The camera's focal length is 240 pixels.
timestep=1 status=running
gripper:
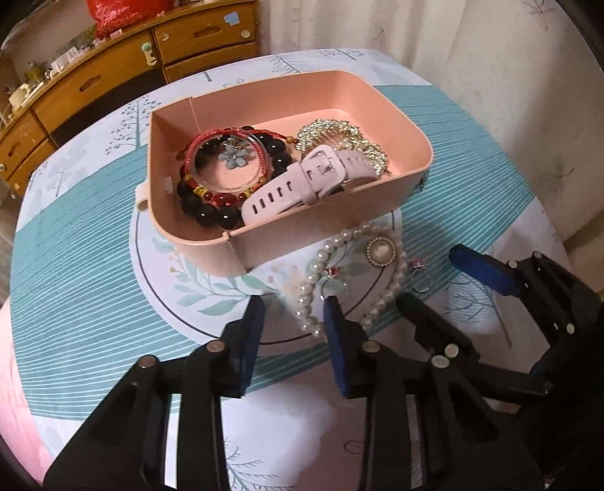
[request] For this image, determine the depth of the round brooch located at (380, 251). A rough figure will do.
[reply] 14 cm.
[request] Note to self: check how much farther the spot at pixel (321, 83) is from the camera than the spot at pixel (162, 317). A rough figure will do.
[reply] 5 cm.
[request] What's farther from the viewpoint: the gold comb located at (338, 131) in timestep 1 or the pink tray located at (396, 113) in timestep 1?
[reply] The gold comb.
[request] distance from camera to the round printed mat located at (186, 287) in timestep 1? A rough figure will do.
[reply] 13 cm.
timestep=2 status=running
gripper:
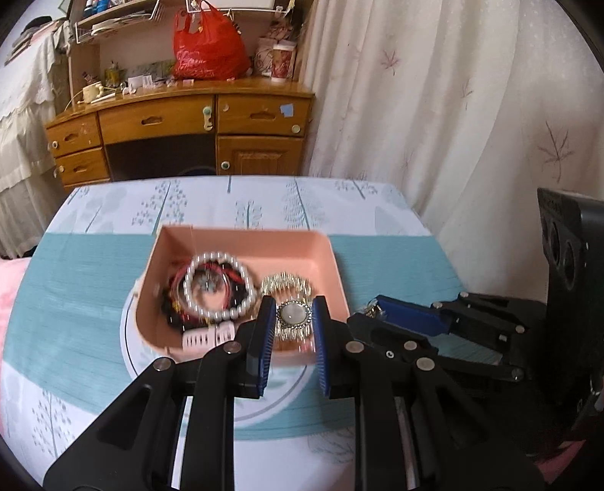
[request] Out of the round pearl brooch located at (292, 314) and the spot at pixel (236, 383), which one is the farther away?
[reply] The round pearl brooch located at (292, 314).
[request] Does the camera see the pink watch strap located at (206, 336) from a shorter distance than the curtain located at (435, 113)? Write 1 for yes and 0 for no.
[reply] 1
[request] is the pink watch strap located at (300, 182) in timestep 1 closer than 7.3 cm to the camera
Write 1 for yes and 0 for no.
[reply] 0
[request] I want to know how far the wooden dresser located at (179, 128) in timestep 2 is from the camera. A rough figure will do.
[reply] 69 cm.
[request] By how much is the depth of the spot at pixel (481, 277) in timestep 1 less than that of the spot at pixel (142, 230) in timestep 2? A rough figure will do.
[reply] 14 cm.
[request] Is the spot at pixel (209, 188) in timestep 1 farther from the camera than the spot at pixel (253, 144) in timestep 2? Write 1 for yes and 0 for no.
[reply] 0
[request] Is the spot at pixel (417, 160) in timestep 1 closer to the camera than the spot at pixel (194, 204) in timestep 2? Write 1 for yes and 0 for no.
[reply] 1
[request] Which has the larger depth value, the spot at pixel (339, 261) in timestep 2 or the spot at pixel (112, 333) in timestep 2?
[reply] The spot at pixel (339, 261) in timestep 2.
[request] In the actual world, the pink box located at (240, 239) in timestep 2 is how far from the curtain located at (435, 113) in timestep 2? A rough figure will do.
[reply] 40 cm.
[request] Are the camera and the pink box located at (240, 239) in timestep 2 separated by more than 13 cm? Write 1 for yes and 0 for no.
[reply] 1
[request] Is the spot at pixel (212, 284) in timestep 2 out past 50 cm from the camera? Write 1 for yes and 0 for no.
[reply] 0
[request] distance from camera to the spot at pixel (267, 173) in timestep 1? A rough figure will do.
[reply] 15 cm.
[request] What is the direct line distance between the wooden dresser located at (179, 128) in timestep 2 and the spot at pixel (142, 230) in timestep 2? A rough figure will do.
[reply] 63 cm.
